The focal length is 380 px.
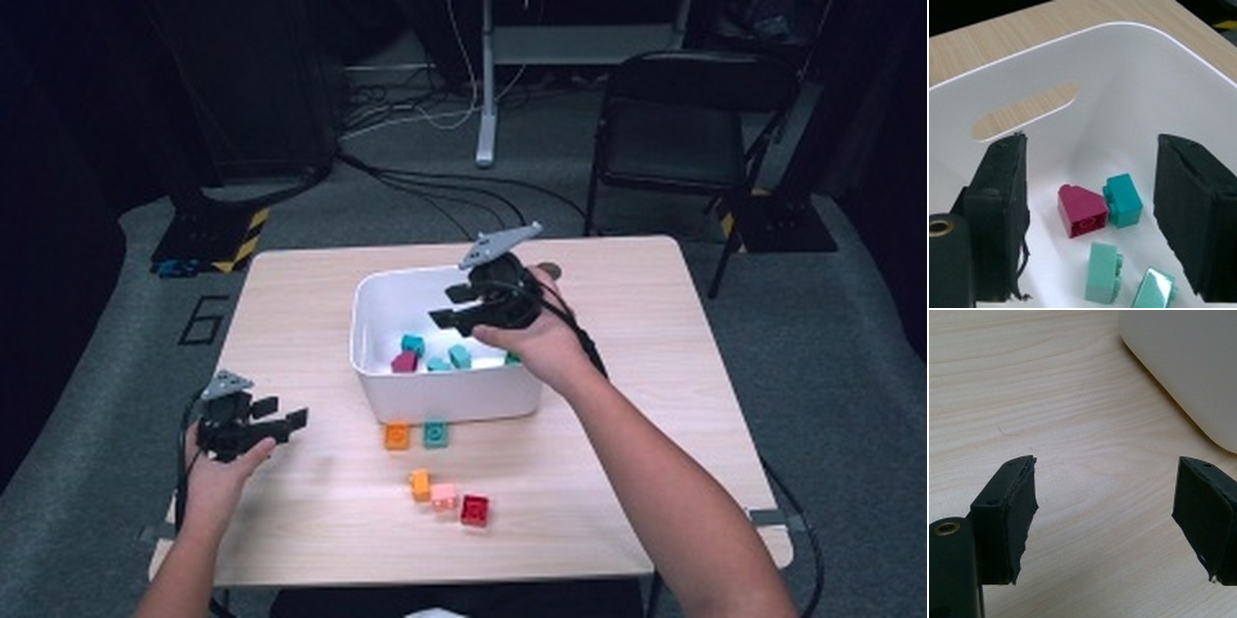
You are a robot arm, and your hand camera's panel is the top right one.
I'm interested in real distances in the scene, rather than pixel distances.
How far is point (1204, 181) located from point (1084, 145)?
252mm

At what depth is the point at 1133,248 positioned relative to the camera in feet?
1.010

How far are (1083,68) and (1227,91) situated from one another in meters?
0.095

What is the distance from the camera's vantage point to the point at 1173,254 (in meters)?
0.305

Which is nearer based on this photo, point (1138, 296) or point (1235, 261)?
point (1235, 261)

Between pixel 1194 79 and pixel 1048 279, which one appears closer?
pixel 1194 79

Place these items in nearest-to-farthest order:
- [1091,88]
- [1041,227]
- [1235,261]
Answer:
1. [1235,261]
2. [1091,88]
3. [1041,227]

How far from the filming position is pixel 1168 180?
3.68 inches

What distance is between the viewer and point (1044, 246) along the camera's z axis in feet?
1.001

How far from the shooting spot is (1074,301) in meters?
0.282

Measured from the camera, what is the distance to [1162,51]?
247 mm

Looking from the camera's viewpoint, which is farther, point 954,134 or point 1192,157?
point 954,134

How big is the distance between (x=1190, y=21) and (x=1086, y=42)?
1.029 ft

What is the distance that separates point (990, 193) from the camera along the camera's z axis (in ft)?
0.235

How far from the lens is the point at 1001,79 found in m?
0.227

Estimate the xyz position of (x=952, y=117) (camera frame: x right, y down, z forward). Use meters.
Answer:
(-0.079, -0.022, 0.223)

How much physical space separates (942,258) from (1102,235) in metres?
0.260

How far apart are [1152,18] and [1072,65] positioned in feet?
0.983

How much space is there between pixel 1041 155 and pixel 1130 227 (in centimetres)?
9.4

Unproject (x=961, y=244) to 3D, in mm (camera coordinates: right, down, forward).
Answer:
(-20, 15, 62)

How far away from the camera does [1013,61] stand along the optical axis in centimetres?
22.3

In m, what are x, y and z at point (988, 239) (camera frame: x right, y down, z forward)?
(-0.018, 0.017, 0.073)

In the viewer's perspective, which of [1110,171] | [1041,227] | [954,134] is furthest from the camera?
[1110,171]
